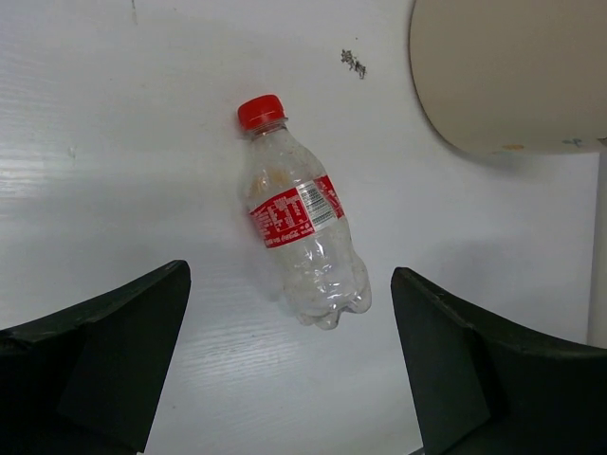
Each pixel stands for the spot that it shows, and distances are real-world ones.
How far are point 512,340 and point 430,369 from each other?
0.04 metres

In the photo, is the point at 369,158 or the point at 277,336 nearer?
the point at 277,336

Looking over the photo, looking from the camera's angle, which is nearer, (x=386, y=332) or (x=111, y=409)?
(x=111, y=409)

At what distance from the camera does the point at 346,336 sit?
1.079 feet

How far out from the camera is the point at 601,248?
2.082 feet

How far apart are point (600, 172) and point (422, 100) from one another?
0.48m

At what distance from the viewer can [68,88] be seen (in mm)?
204

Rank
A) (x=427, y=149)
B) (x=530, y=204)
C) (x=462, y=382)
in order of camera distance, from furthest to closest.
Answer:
1. (x=530, y=204)
2. (x=427, y=149)
3. (x=462, y=382)

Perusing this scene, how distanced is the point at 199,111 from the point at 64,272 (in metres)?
0.13

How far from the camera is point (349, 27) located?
0.31 metres

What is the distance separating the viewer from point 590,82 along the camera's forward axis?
0.24m

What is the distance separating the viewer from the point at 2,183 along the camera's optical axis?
0.19 m

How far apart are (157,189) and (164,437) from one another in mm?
163

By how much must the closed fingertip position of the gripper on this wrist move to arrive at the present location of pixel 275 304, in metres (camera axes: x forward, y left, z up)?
(0.136, 0.015, -0.040)

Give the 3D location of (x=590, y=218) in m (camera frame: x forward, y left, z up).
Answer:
(0.622, -0.485, 0.021)

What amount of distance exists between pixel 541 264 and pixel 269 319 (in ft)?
1.45

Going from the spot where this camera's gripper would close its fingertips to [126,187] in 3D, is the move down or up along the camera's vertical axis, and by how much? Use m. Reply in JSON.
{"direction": "up", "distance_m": 0.043}

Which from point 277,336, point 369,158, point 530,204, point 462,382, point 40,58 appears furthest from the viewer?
point 530,204

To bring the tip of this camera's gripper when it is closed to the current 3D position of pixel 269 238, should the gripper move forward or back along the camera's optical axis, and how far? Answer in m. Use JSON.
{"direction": "forward", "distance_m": 0.091}

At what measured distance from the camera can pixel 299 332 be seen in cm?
30.0

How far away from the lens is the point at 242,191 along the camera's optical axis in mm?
265

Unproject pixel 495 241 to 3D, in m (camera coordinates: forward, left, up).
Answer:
(0.457, -0.237, -0.013)

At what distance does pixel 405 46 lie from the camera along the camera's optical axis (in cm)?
34.8

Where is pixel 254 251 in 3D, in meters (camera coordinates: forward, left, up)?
(0.274, 0.036, -0.015)

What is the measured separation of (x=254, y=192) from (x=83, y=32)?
0.427ft

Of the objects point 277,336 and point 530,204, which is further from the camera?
point 530,204

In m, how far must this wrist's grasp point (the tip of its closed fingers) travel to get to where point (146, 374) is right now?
0.06
